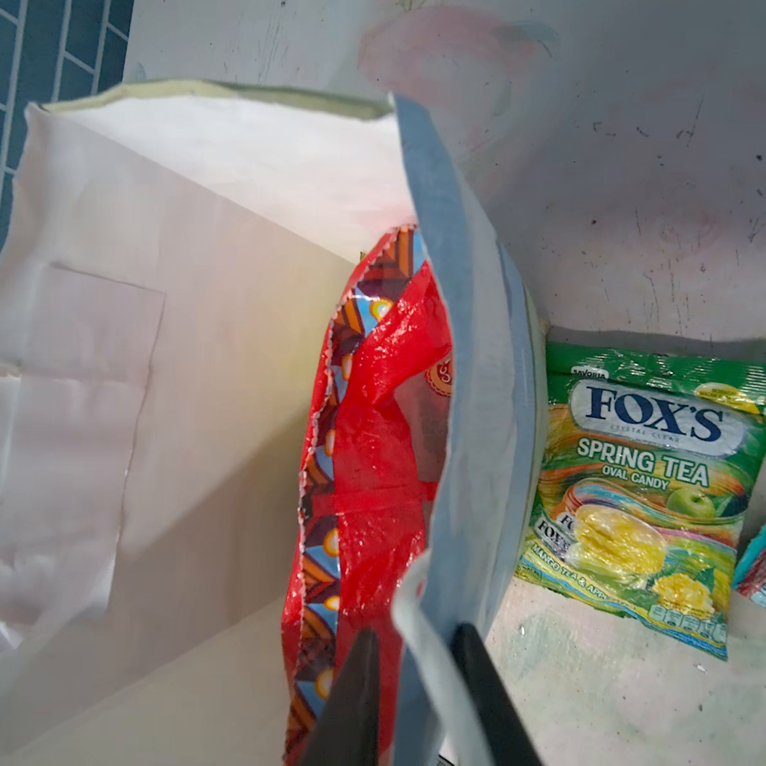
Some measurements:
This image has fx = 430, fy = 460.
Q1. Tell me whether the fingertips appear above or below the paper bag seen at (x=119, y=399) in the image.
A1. Below.

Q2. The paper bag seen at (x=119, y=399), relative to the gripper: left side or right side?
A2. Left.

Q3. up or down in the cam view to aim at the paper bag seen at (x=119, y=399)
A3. Up.

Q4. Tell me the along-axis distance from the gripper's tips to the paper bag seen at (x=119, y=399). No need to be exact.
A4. ~9 cm.

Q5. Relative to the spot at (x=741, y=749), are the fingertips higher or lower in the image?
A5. Higher.

